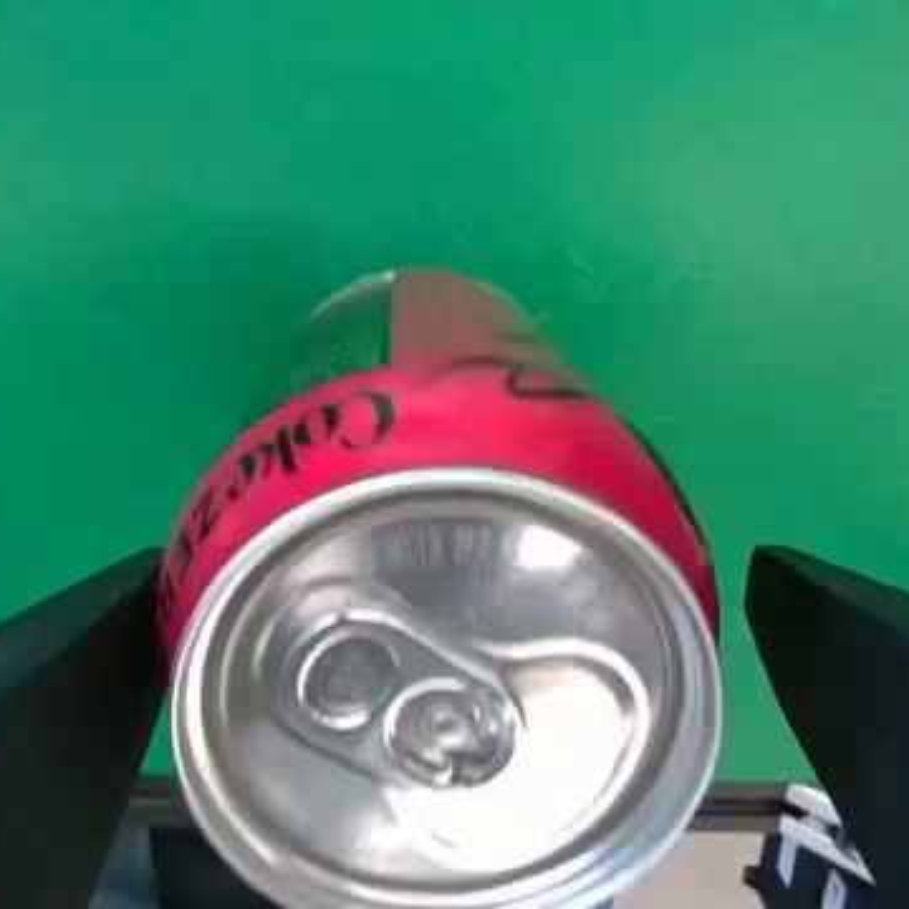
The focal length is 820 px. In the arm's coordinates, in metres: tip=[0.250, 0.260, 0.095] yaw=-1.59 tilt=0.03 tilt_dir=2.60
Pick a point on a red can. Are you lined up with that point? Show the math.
Red can: pixel (438, 660)
Where the gripper would land: (487, 596)
Gap right in the image: about -0.006 m
Gap up in the image: about 0.009 m, ignoring height (the point only appears below the landing spot because of the viewpoint)
Image right, in the arm's axes = (cos(yaw), sin(yaw)) = (cos(-1.59), sin(-1.59)) = (-0.019, -1.000)
Image up, in the arm's axes = (-sin(yaw), cos(yaw)) = (1.000, -0.019)
Move = gap right * image right + gap up * image up = -0.006 * (-0.019, -1.000) + 0.009 * (1.000, -0.019) = (0.009, 0.006) m
New position = tip + move = (0.250, 0.260) + (0.009, 0.006) = (0.259, 0.266) m
Distance to move = sqrt(0.009^2 + 0.006^2) = 0.011 m
Lined up (within 0.02 m)? 0.011 < 0.02, so yes
